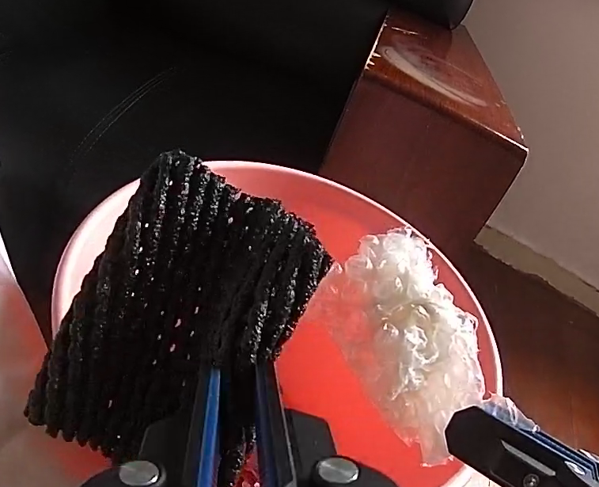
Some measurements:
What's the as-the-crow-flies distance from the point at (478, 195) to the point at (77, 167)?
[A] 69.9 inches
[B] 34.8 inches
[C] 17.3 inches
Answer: C
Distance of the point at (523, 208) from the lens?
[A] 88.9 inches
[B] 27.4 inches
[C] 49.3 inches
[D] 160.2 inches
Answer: C
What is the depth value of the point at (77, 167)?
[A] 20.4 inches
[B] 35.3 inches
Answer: A
